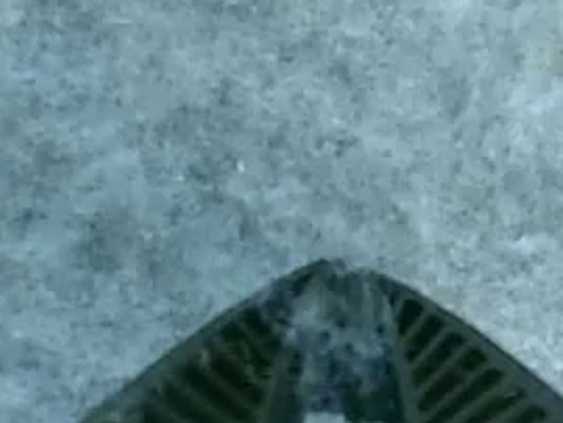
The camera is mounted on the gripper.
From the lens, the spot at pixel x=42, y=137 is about 5.7 in away.
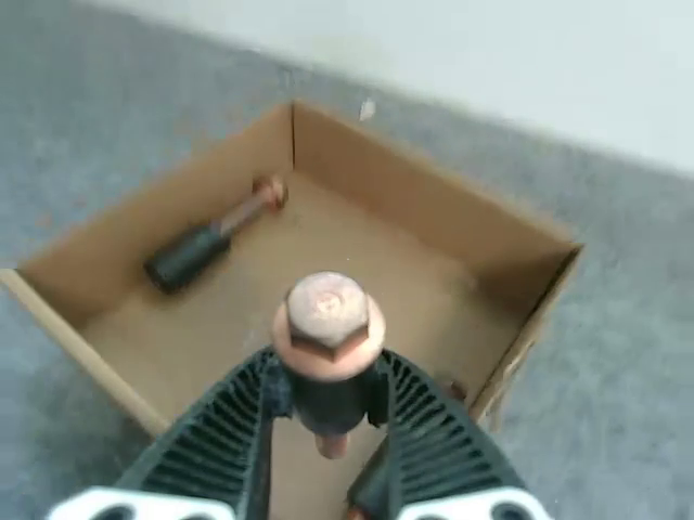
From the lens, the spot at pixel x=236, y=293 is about 9.0 in away.
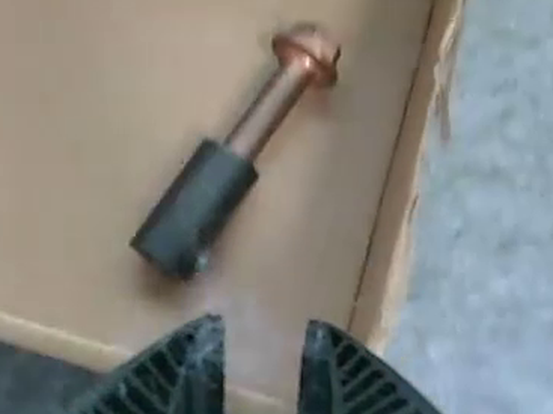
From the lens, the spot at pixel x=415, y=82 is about 7.4 in away.
